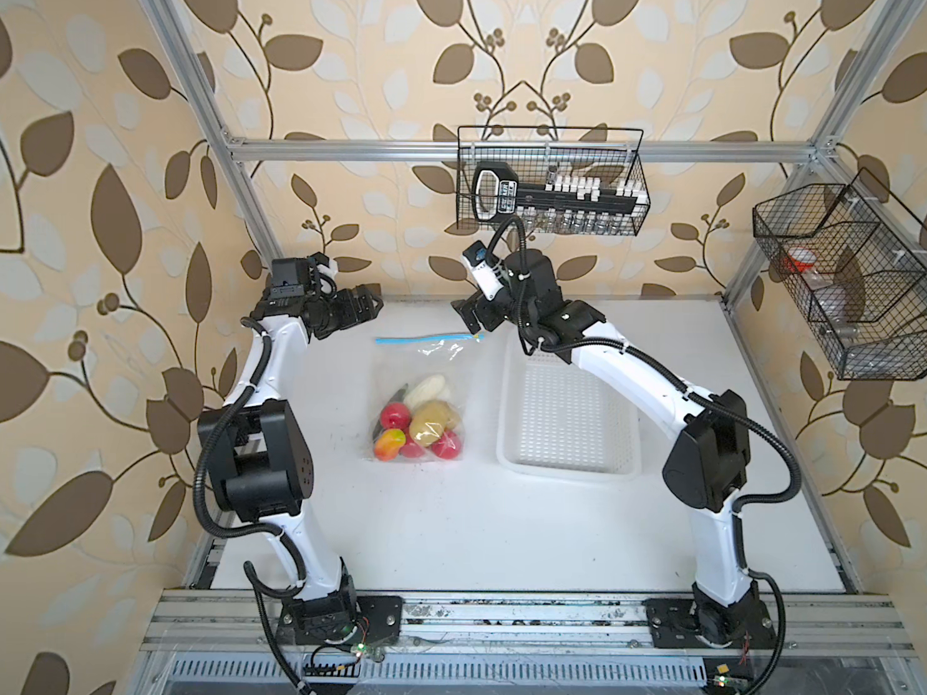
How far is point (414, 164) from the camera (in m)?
0.972
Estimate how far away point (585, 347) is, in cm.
60.7
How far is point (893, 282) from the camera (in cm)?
72.8
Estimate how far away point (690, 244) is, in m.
1.128
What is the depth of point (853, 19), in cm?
77.3
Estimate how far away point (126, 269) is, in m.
0.702
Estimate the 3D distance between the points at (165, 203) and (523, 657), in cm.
94.9
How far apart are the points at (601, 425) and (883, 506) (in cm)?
49.0
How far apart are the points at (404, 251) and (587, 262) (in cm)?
46.7
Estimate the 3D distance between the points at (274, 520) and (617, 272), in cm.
97.4
